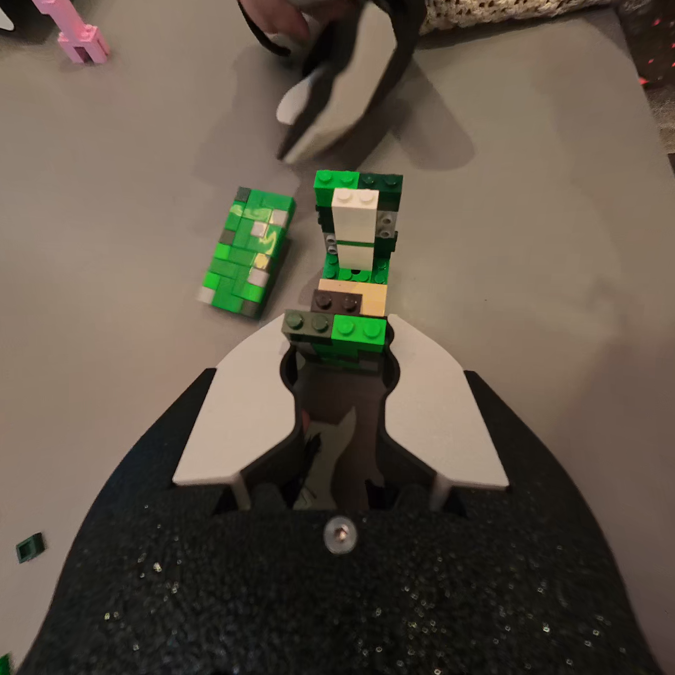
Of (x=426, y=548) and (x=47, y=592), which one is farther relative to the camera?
(x=47, y=592)

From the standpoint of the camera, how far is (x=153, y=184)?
179 mm

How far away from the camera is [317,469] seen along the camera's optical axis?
5.12 inches

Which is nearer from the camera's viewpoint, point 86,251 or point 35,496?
point 35,496

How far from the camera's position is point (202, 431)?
0.072m

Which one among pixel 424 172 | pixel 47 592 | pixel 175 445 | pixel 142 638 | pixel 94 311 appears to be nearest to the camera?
pixel 142 638

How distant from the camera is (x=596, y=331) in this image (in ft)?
0.483

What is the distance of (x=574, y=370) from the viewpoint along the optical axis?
0.465ft

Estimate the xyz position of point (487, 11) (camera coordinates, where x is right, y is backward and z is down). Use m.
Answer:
(0.108, -0.205, -0.234)

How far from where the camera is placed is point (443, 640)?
0.039 meters

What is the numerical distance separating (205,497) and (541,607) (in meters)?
0.060

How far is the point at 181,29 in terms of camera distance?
0.727ft

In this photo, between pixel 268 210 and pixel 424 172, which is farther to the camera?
pixel 424 172

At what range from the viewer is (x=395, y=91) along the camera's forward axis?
20.0cm

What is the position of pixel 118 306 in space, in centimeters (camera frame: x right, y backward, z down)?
(-11.9, -15.5, -1.7)

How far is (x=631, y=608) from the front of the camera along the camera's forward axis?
0.148ft

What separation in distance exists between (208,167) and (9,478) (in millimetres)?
193

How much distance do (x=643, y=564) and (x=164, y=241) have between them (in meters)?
0.277

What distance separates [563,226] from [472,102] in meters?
0.109

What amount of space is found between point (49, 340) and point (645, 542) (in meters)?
0.295

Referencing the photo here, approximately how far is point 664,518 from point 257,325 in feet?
0.668

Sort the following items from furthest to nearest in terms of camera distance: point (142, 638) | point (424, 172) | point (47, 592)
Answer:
point (424, 172), point (47, 592), point (142, 638)

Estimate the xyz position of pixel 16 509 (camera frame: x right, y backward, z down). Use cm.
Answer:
(-14.2, -12.6, 7.7)
